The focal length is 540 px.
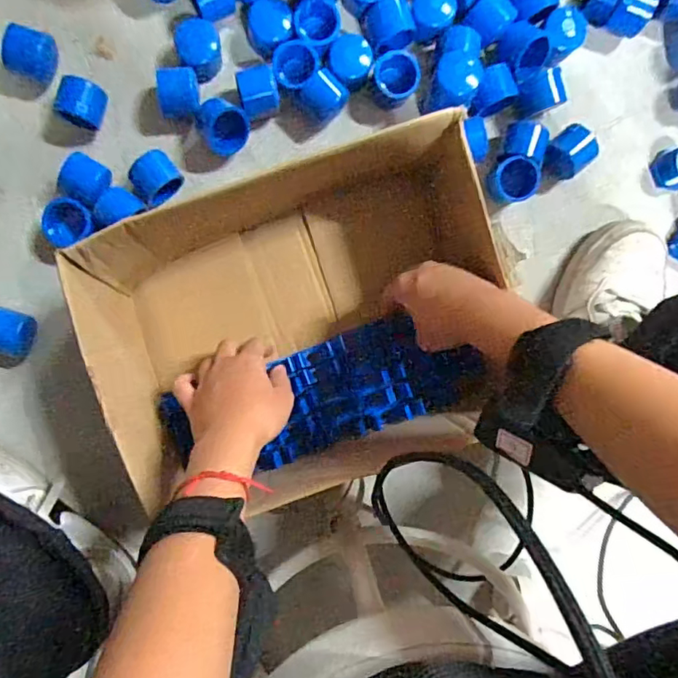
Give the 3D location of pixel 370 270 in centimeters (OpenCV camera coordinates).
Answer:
(2.8, -6.2, 49.3)

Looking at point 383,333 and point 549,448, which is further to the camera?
point 383,333

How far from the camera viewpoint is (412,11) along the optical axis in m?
0.471

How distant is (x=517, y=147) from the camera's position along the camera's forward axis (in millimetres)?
498

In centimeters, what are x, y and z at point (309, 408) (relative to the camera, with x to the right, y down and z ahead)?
(-2.6, 6.1, 46.8)

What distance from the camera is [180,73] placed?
1.429ft

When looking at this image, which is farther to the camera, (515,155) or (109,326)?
(515,155)

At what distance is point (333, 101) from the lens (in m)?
0.465

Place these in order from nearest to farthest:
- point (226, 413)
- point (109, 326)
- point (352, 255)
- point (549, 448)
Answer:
1. point (549, 448)
2. point (226, 413)
3. point (109, 326)
4. point (352, 255)

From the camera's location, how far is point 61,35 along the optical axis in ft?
1.474

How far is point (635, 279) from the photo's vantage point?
1.555ft

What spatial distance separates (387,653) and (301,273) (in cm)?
31.0

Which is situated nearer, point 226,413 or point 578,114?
point 226,413

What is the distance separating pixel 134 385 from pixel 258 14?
326mm

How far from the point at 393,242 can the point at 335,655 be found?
0.328 meters

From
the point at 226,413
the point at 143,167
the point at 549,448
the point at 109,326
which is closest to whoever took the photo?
the point at 549,448

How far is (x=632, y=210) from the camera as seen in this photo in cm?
53.4

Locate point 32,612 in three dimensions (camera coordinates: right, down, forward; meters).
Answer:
(-0.299, 0.267, 0.496)

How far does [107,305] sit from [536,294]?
14.88 inches

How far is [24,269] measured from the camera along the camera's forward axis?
496mm

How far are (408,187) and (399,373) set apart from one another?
0.159 meters

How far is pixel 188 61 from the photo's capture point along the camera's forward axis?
17.73 inches

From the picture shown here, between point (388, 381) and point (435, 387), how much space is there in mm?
40
